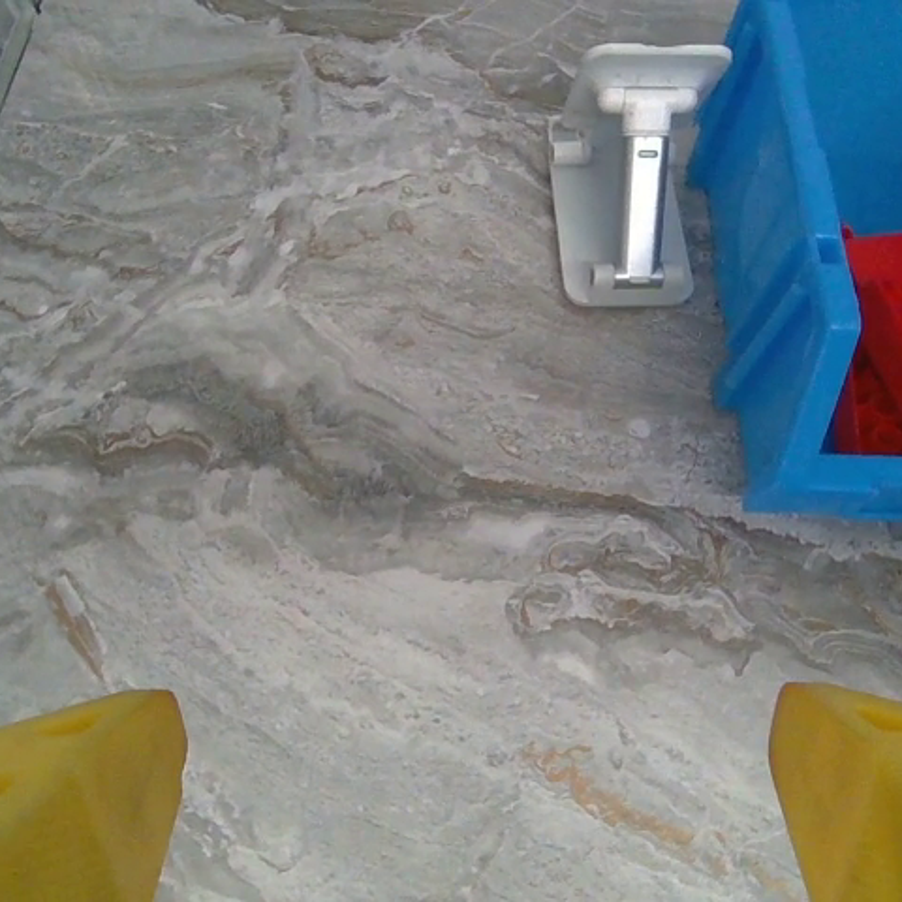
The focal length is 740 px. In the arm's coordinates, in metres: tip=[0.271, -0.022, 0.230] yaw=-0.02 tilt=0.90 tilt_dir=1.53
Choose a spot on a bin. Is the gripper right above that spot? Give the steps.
Bin: at (874, 117)
Going straight down, the gripper lands at: (457, 783)
Error right in the image: about 0.219 m
Error up in the image: about 0.323 m
Image right, in the arm's axes = (cos(yaw), sin(yaw)) = (cos(-0.02), sin(-0.02)) = (1.000, -0.020)
Image up, in the arm's axes = (-sin(yaw), cos(yaw)) = (0.020, 1.000)
Move = error right * image right + error up * image up = 0.219 * (1.000, -0.020) + 0.323 * (0.020, 1.000) = (0.225, 0.319) m
Goal = tip + move = (0.271, -0.022) + (0.225, 0.319) = (0.496, 0.297) m
Distance to move = sqrt(0.225^2 + 0.319^2) = 0.390 m
Lined up (within 0.02 m)? 0.390 >= 0.02, so no
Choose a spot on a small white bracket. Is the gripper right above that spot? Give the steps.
Small white bracket: at (624, 254)
Going straight down, the gripper lands at: (457, 783)
Error right in the image: about 0.076 m
Error up in the image: about 0.230 m
Image right, in the arm's axes = (cos(yaw), sin(yaw)) = (cos(-0.02), sin(-0.02)) = (1.000, -0.020)
Image up, in the arm's axes = (-sin(yaw), cos(yaw)) = (0.020, 1.000)
Move = error right * image right + error up * image up = 0.076 * (1.000, -0.020) + 0.230 * (0.020, 1.000) = (0.081, 0.228) m
Goal = tip + move = (0.271, -0.022) + (0.081, 0.228) = (0.352, 0.206) m
Distance to move = sqrt(0.081^2 + 0.228^2) = 0.242 m
Lined up (within 0.02 m)? 0.242 >= 0.02, so no
